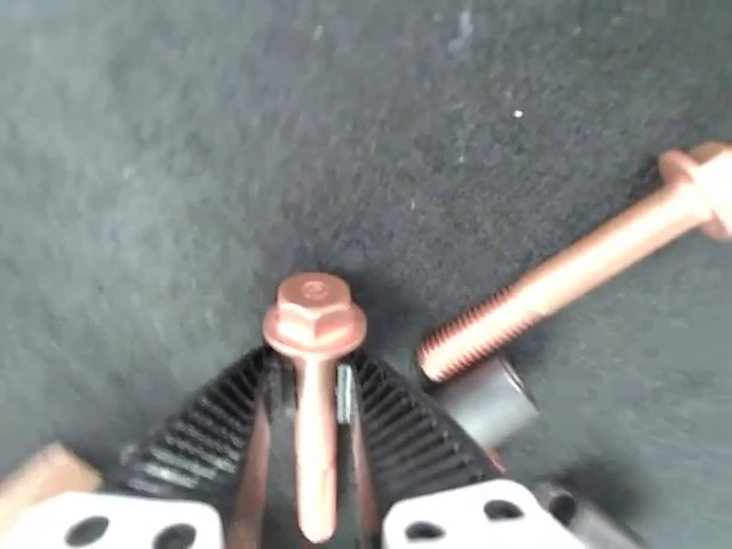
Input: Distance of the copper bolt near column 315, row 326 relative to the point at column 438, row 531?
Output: 49 millimeters
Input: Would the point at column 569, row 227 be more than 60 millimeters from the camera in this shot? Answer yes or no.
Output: Yes
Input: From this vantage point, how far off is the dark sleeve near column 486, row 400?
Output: 139 millimeters
